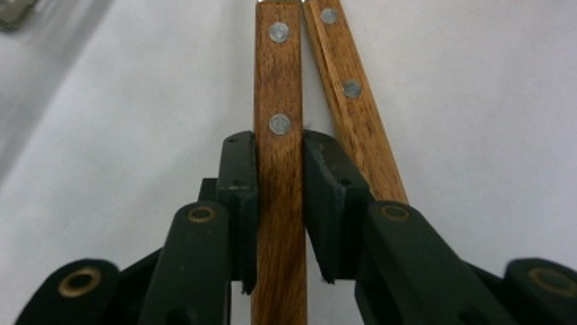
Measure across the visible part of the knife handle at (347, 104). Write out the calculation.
Actual size ≈ 1.4 cm
Edge pixels: (330, 110), (372, 96)
Apparent size = sqrt((372 - 330)^2 + (110 - 96)^2) = 44 px
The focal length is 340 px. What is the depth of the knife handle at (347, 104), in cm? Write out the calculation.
Depth = focal length * actual size / apparent size = 340 * 1.4 / 44 = 10.8 cm
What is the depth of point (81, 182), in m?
0.124
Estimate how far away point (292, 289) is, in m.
0.079
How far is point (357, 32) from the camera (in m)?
0.127
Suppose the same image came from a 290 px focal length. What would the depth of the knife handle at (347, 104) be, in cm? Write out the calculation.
Depth = focal length * actual size / apparent size = 290 * 1.4 / 44 = 9.2 cm
